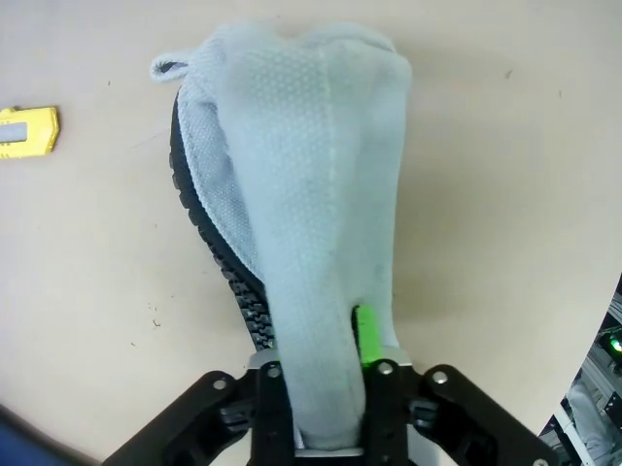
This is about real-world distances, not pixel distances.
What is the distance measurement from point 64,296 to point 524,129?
26.1 centimetres

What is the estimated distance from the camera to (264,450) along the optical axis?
78 mm

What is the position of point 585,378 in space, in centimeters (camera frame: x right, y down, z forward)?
(109.6, 55.5, 100.9)

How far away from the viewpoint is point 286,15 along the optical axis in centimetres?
11.9

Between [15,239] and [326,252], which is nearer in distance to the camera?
[326,252]

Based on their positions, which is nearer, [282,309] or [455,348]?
[282,309]

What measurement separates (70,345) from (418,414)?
207mm

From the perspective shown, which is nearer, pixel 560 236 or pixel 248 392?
pixel 248 392

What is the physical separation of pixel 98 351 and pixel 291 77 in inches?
7.82

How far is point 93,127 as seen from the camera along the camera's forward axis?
13.2cm

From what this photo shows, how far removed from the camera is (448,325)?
0.182 meters

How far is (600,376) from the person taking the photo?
97.2 cm

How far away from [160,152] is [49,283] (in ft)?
0.365

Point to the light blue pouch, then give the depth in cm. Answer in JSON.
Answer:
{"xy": [312, 193], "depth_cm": 8.8}

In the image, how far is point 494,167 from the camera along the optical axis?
14.7 cm

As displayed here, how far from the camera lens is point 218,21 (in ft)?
0.389

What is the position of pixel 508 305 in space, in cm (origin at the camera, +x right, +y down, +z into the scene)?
(11.5, 3.8, 17.9)

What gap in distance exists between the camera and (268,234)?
0.304ft
